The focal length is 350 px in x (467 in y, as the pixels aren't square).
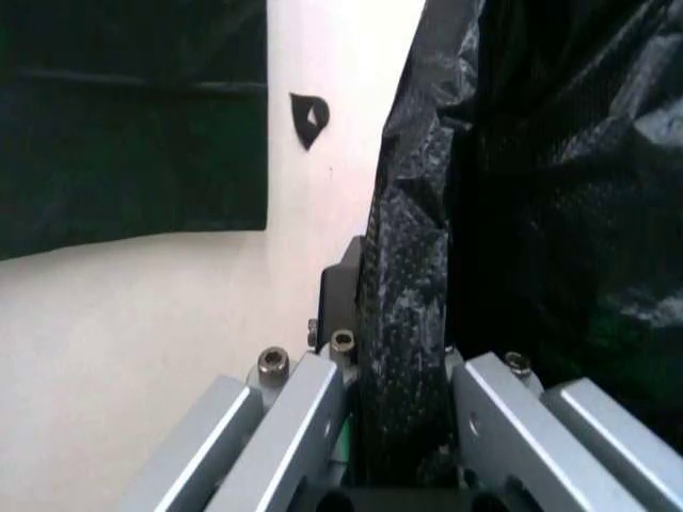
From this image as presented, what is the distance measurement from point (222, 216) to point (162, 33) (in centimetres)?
13.9

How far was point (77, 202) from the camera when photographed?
1.031ft

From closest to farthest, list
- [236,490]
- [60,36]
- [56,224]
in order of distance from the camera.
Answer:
[236,490] → [60,36] → [56,224]

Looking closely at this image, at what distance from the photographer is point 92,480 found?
464mm

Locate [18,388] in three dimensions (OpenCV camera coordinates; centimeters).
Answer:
(-35.3, 10.8, 37.8)

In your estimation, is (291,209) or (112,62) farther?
(291,209)

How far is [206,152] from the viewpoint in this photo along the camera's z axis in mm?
344

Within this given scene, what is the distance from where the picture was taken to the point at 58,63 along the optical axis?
26.7 centimetres

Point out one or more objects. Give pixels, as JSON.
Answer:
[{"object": "bag", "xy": [406, 320]}]

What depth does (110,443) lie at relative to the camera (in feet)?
1.490

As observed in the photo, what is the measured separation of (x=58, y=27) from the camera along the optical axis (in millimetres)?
260

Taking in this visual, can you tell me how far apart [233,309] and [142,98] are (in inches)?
8.79

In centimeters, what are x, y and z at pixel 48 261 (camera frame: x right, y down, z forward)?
(-29.1, 0.3, 34.3)

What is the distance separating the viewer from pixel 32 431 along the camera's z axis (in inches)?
15.87

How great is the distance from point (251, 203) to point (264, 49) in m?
0.119

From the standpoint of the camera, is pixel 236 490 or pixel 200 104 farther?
pixel 200 104

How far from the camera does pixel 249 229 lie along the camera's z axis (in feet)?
1.291

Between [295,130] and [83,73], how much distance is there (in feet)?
0.658
